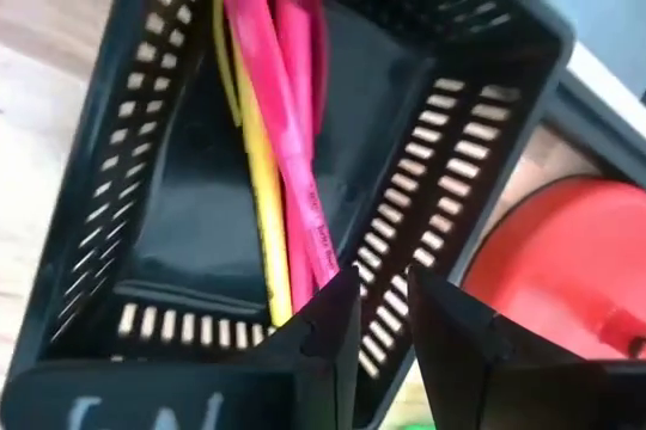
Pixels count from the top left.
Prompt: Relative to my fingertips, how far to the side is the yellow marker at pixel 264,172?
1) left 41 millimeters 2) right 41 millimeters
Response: 1

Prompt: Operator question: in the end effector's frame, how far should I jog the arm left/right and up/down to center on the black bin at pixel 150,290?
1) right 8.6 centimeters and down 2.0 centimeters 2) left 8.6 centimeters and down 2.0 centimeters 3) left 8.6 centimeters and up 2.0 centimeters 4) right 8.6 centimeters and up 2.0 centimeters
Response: 2

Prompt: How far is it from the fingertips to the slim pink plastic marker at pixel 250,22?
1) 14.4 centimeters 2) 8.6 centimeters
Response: 2

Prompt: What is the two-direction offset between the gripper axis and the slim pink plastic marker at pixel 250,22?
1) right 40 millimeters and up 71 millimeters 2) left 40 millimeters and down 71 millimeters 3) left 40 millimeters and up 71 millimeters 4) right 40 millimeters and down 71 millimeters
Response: 3

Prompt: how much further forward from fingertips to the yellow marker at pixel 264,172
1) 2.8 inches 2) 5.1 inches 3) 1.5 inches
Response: 3

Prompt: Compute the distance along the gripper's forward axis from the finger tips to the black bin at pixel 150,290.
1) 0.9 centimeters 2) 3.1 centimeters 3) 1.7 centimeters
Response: 2

